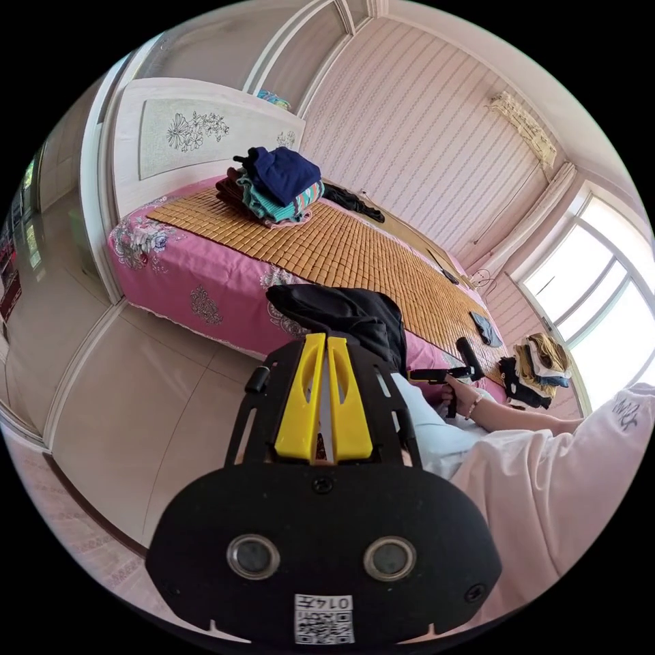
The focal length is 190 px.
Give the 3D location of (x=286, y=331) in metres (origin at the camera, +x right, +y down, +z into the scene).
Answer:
(-0.112, -0.007, 0.487)

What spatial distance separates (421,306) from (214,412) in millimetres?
893

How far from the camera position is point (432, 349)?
1.885 feet

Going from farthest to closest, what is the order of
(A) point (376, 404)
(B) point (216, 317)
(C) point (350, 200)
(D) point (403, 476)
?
(C) point (350, 200), (B) point (216, 317), (A) point (376, 404), (D) point (403, 476)

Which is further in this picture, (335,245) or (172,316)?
(335,245)

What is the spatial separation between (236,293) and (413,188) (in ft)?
7.083

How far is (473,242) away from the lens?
1.821m

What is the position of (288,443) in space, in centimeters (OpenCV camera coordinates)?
(-1.5, 4.0, 6.2)

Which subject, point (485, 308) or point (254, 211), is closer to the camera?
point (254, 211)

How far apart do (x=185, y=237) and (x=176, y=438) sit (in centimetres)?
64.9

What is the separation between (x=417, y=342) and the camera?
558 millimetres

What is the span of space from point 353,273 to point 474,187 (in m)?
2.174

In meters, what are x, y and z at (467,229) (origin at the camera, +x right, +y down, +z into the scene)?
(1.650, -1.244, 1.735)

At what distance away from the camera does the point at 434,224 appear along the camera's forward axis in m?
1.823

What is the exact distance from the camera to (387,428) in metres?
0.067

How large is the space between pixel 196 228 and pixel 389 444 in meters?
0.678

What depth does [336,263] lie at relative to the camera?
0.616 metres

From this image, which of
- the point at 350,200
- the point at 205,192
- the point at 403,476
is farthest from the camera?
the point at 350,200

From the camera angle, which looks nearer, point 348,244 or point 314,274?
point 314,274

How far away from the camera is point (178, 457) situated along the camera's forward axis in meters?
0.439

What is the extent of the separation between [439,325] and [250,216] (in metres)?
0.816

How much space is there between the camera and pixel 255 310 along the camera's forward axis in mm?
457

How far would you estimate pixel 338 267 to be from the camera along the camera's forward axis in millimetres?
606
